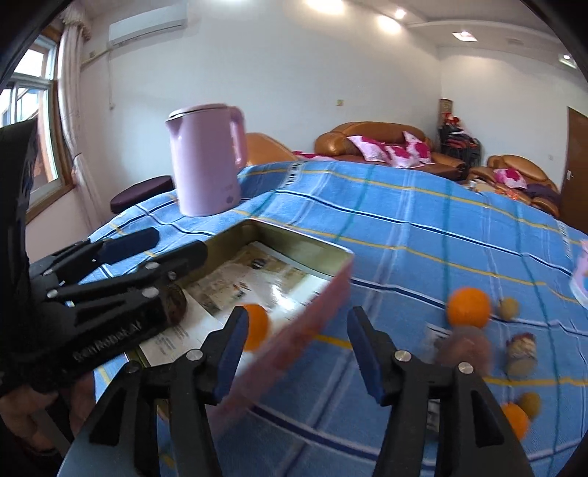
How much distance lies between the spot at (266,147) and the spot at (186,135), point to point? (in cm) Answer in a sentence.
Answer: In the real scene, the spot at (266,147) and the spot at (186,135) are separated by 89.8 centimeters, point to point.
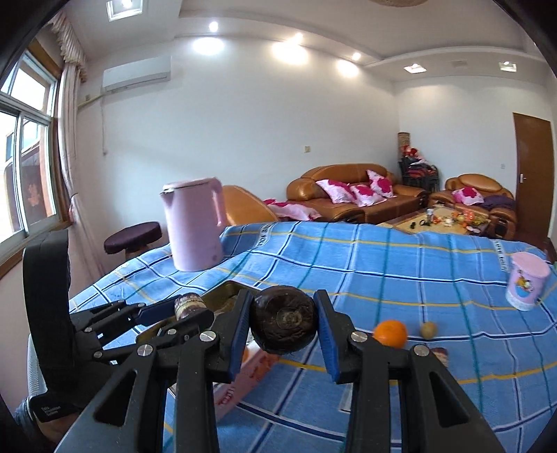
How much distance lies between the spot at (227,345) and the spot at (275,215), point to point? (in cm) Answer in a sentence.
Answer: In the real scene, the spot at (227,345) and the spot at (275,215) are separated by 122.2 centimeters, point to point.
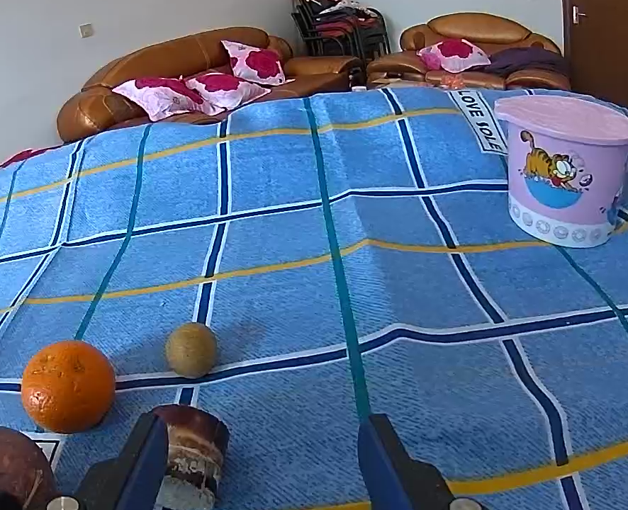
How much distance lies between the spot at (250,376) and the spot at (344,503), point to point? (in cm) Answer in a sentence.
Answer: In the real scene, the spot at (250,376) and the spot at (344,503) are separated by 7.7 centimeters, point to point.
